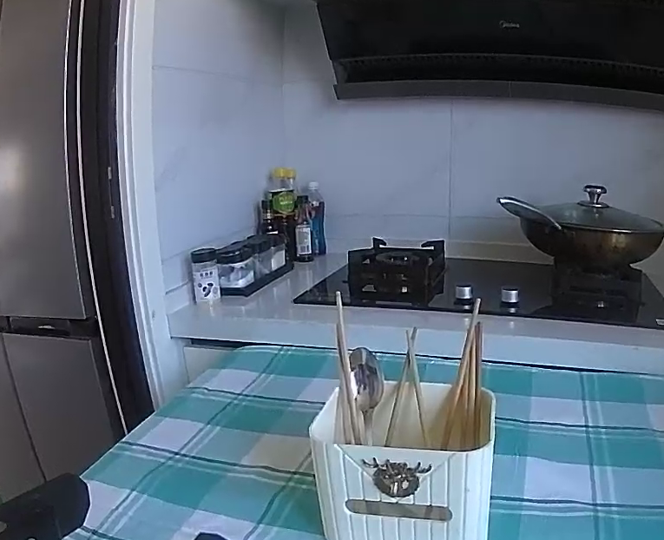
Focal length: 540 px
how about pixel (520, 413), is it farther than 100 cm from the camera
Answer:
no
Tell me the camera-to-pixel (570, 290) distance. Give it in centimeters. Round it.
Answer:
100
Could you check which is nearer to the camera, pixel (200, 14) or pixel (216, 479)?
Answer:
pixel (216, 479)
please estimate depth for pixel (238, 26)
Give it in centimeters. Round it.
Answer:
125
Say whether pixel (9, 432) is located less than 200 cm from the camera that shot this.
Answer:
yes
